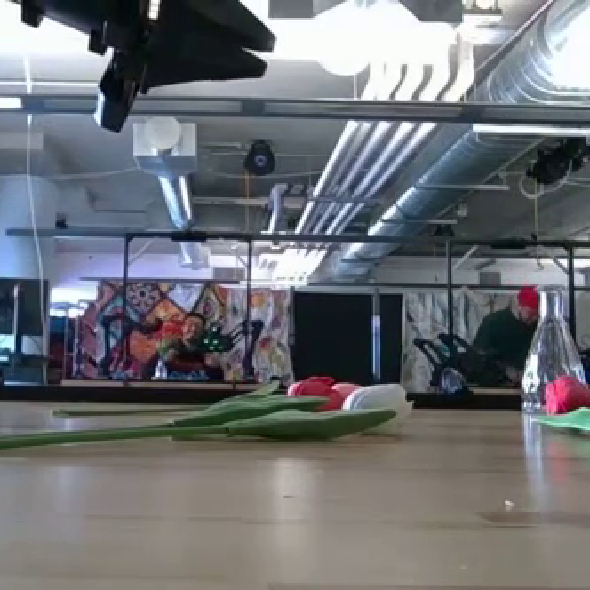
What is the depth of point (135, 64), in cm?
36.4
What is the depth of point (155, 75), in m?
0.359
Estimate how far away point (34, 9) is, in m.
0.336
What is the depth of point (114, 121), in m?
0.401
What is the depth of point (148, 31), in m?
0.361
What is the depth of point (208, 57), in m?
0.361
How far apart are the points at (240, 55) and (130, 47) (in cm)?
6.8
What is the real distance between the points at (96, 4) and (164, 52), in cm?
4.9
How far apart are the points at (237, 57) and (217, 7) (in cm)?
3.7
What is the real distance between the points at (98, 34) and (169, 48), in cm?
4.4
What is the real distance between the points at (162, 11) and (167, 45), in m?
0.043
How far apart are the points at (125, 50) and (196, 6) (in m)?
0.059
